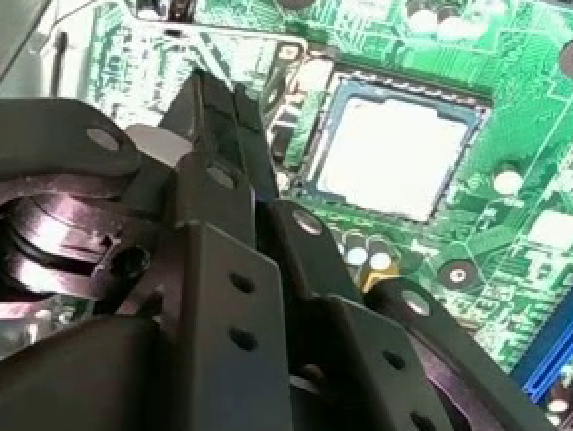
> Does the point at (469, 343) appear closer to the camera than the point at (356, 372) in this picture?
nope
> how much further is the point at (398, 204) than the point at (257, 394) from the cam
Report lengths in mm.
153mm
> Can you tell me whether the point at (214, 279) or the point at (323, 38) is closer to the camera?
the point at (214, 279)
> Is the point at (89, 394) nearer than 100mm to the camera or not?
yep
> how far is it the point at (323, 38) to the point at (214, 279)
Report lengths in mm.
128mm
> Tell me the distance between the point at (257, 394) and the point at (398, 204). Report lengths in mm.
158mm
